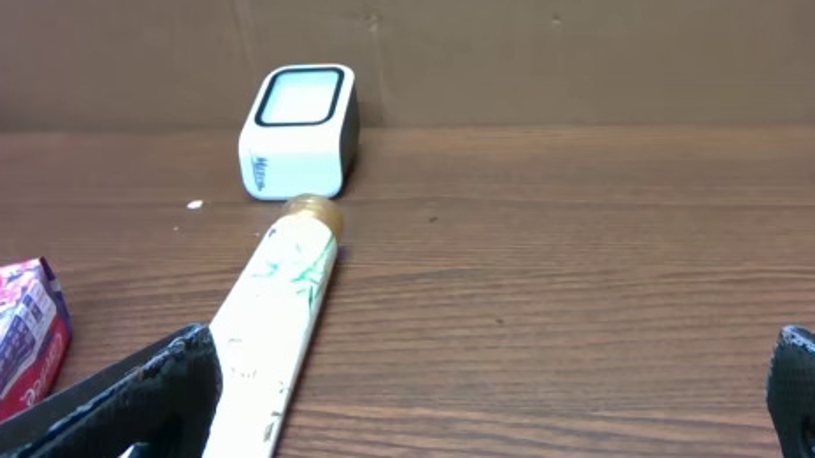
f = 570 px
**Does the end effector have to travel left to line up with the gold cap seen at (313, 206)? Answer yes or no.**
Yes.

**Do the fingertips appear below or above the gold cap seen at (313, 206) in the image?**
Below.

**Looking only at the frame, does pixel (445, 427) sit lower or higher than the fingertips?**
Lower.

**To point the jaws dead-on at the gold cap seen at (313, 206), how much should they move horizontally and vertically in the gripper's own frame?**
133 mm to the left; 144 mm down.

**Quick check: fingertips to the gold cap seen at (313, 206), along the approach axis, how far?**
294 mm.

